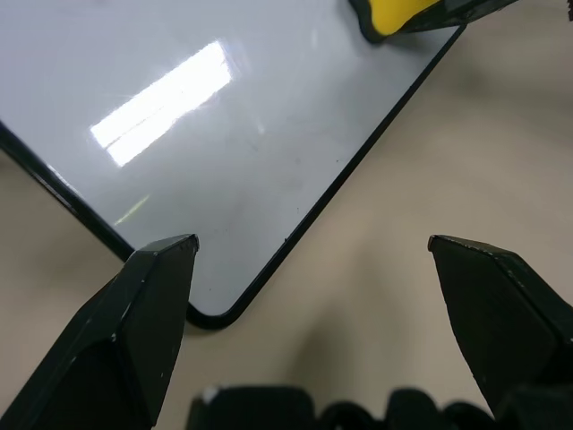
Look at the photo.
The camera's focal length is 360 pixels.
Work out how far the surface at 493,308 is from the camera's viewpoint. Use meters. Round it. Leave out the unit.
0.07
Depth of the surface at 329,106 from the viewer (meters)? Round it. Leave out the unit.
0.17
Need depth of the surface at 336,135 from the camera. Use meters. Round it. Leave out the unit.
0.17
How far is the surface at 336,135 to the surface at 493,308 (meters)? Round it. Leave out the unit.
0.11
Give the depth of the surface at 486,264 relative to the camera. Use meters. Round it. Leave out the unit.
0.08
